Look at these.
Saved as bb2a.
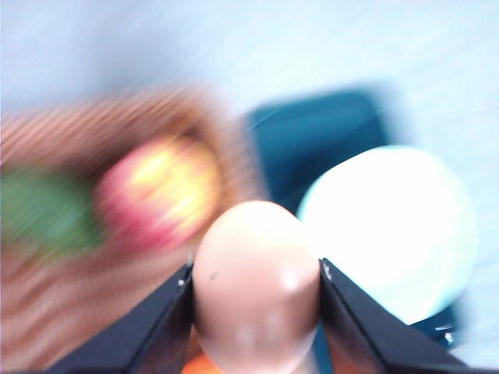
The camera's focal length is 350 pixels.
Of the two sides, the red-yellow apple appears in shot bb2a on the left.
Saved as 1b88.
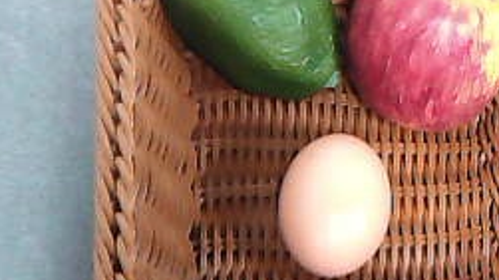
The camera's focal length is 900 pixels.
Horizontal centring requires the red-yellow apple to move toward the left.
